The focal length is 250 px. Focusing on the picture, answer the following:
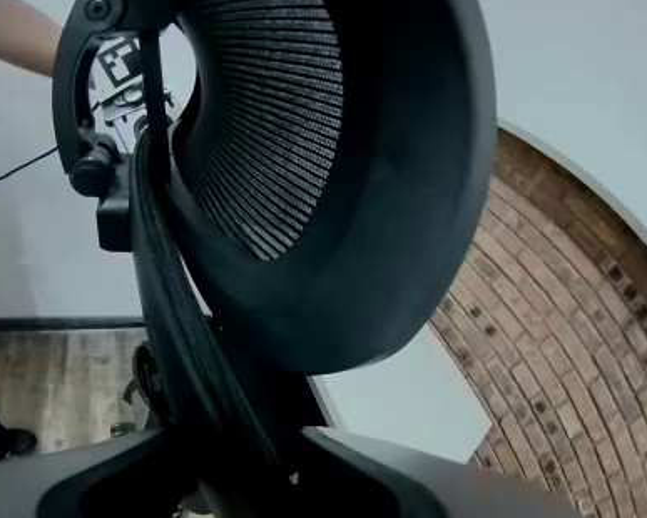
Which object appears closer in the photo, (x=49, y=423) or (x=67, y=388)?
(x=49, y=423)

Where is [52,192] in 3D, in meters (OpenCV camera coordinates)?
(-0.826, -0.269, 0.515)

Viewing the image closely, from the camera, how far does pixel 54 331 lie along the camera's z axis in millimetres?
678

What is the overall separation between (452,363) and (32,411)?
1571mm

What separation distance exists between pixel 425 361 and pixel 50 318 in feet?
4.82

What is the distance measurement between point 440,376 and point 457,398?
83 millimetres

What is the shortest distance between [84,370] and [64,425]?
0.846ft

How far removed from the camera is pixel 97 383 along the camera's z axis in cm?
67.0

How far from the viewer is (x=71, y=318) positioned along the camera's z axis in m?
0.72

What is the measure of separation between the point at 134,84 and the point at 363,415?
25.34 inches

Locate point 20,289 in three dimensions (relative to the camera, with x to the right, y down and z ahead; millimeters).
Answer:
(-1132, 55, 520)

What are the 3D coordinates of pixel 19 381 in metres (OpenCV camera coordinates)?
(-1.153, 0.434, 0.435)

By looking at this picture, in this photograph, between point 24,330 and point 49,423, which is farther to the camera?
point 24,330

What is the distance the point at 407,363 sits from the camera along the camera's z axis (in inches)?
26.35

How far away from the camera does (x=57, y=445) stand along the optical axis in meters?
0.40

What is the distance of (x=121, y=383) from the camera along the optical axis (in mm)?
739

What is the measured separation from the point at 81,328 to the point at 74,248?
44.1 cm

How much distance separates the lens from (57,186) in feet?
1.70

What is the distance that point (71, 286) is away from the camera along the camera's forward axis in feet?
2.23

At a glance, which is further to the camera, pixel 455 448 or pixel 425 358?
pixel 425 358

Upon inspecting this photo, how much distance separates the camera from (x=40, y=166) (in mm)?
457
